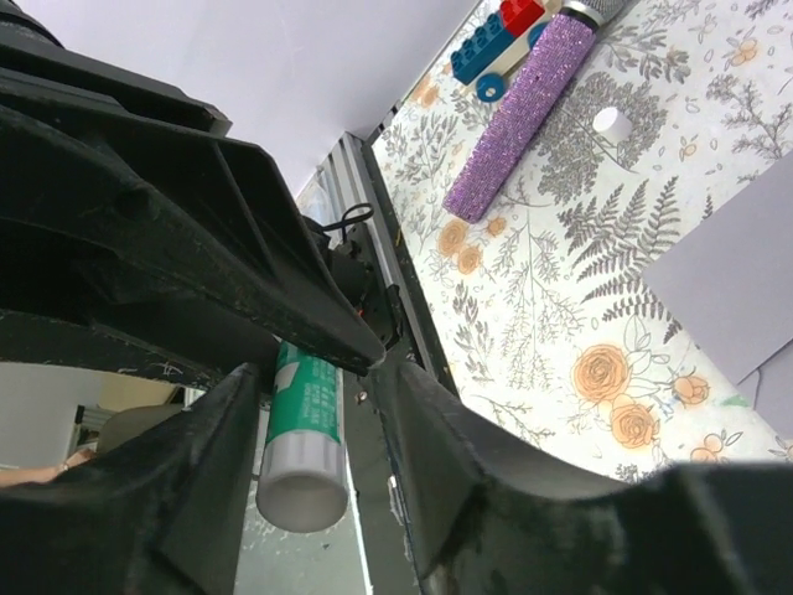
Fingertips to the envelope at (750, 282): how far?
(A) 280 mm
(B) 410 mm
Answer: A
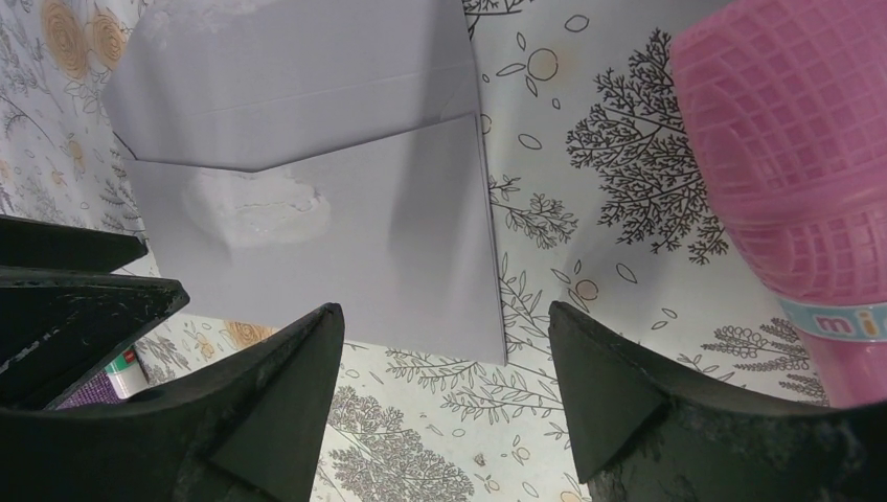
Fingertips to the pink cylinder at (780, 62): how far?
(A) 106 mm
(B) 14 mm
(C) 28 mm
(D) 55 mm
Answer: A
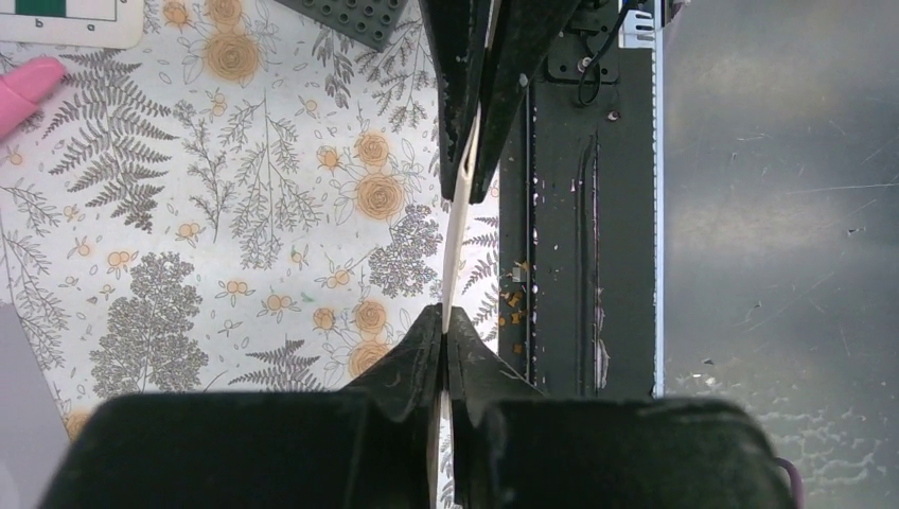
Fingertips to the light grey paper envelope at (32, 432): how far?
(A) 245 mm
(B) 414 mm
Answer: B
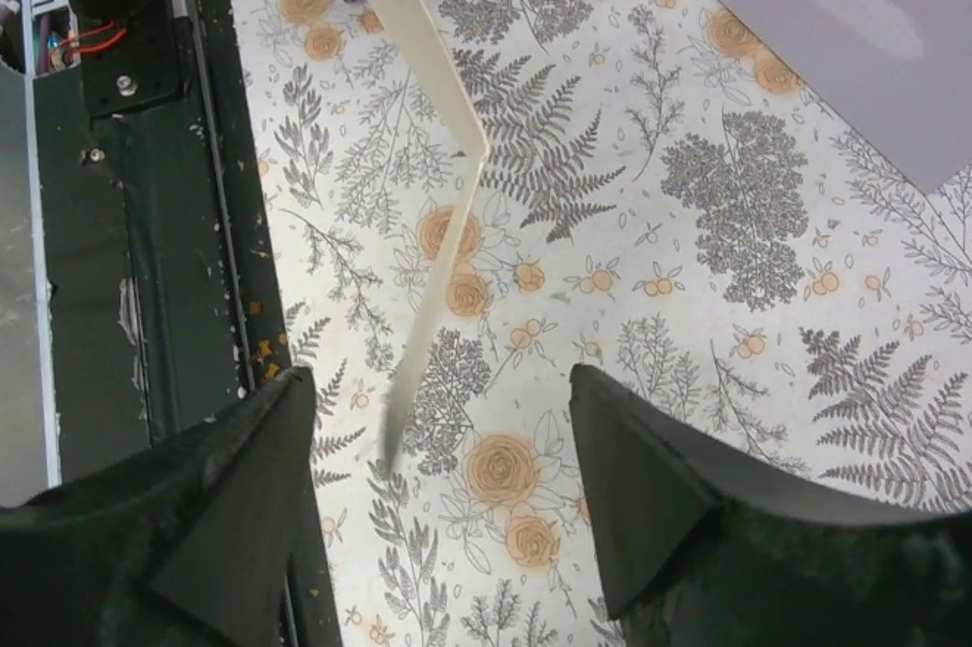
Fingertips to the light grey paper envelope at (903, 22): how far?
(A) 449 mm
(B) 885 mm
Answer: A
